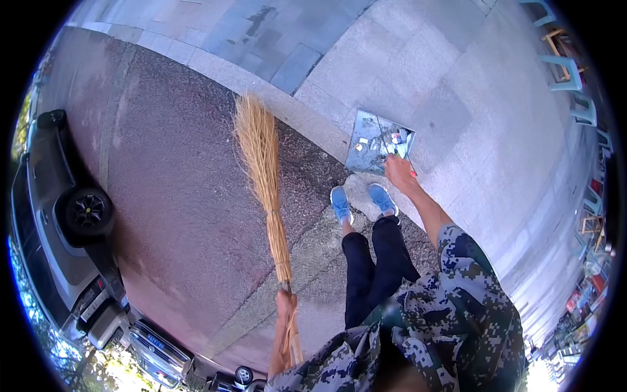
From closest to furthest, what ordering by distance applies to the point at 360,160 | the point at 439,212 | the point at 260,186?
the point at 439,212 < the point at 260,186 < the point at 360,160

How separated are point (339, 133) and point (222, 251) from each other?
1235 mm

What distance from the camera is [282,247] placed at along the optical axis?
26.11 inches

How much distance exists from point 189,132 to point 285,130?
0.669 m

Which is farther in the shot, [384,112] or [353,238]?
[384,112]

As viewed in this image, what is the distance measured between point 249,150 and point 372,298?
72.5 centimetres

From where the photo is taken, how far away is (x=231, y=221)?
1.338 meters

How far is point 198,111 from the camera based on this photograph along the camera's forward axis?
103.0 centimetres

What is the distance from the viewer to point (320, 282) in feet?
4.769

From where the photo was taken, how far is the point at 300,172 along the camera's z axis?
1150mm

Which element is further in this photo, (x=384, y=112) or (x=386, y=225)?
(x=384, y=112)

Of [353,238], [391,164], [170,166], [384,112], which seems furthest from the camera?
[170,166]

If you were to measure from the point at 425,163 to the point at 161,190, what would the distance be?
1924 mm

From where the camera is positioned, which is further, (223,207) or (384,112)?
(223,207)

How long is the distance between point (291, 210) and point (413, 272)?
0.853m

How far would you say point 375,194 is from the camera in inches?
44.52

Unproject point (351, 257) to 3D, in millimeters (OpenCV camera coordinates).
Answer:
(150, 211, 753)

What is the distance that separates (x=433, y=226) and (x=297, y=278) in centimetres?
127.2

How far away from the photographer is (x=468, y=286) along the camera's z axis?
0.722 feet

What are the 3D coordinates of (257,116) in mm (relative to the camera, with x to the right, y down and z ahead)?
(-245, -387, 808)

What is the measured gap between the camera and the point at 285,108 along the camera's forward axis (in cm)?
100.1

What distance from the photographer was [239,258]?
148.4 cm

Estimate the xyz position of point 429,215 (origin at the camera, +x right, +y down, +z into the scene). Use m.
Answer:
(0.261, 0.026, 0.393)
